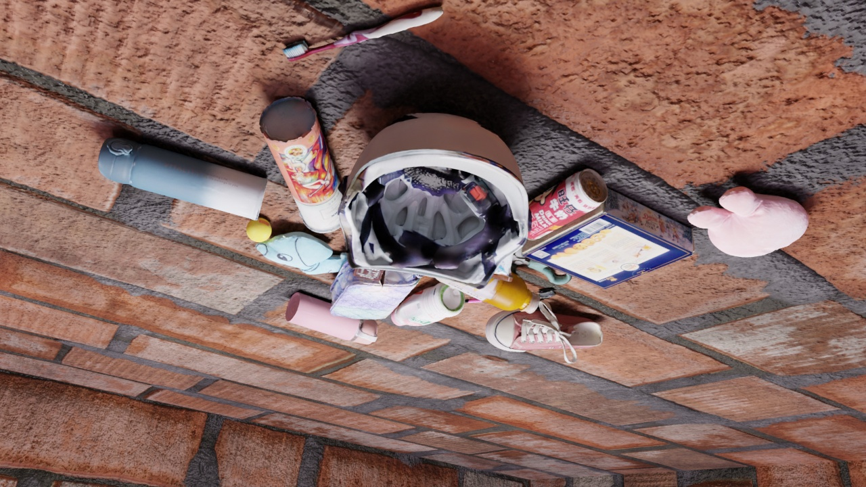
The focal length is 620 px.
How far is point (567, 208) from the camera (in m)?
0.822
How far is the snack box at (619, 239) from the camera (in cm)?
93.7
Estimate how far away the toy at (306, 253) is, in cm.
107.4
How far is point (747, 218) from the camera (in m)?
0.807
